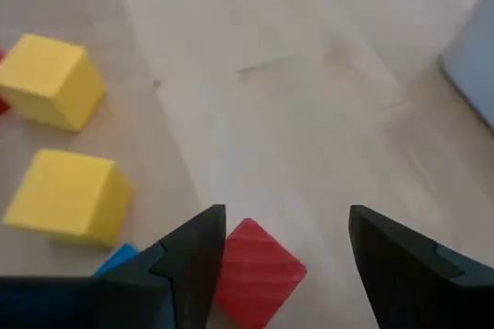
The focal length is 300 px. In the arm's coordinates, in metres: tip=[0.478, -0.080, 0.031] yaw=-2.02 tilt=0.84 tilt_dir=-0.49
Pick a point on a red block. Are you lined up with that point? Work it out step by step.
Red block: at (256, 272)
Where the gripper would land if it went straight down: (277, 238)
Offset right in the picture ≈ -0.011 m
Offset up in the picture ≈ -0.020 m
Picture right, in the arm's axes = (cos(yaw), sin(yaw)) = (cos(-2.02), sin(-2.02)) = (-0.434, -0.901)
Picture up, in the arm's axes = (-sin(yaw), cos(yaw)) = (0.901, -0.434)
Move = offset right · picture right + offset up · picture up = -0.011 · (-0.434, -0.901) + (-0.020) · (0.901, -0.434) = (-0.013, 0.019) m
Target = tip + move = (0.478, -0.080) + (-0.013, 0.019) = (0.465, -0.061) m
Distance to move = √((-0.013)² + 0.019²) = 0.023 m
Lined up (within 0.02 m)? 0.023 ≥ 0.02, so no
